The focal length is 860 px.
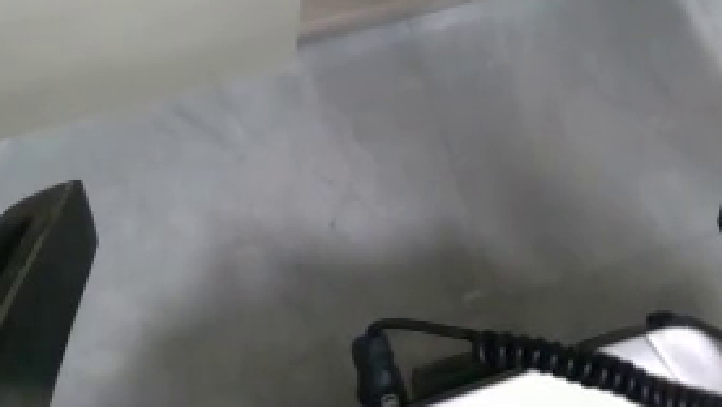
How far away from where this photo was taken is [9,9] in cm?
41.1

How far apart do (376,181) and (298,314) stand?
0.434 ft

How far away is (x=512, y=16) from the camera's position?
77.7 centimetres

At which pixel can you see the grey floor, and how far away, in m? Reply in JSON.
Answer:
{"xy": [298, 155], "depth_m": 0.730}

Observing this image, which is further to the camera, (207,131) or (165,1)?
(207,131)

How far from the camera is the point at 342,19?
0.605 m

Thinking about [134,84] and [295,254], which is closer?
[134,84]

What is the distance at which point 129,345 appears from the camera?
684mm

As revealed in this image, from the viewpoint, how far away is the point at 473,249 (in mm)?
737

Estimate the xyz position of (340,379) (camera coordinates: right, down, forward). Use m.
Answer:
(-0.018, 0.147, 0.704)

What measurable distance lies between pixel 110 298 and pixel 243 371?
0.406 ft

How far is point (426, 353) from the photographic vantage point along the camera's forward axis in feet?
1.690

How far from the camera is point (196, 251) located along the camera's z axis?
27.73 inches

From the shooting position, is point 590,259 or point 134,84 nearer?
point 134,84

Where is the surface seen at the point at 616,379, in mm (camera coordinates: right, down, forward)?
(145, 100, 479)

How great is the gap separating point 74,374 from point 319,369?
0.198 metres

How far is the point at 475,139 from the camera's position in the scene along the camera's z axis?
2.472 ft

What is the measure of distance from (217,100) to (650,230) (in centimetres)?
39.7
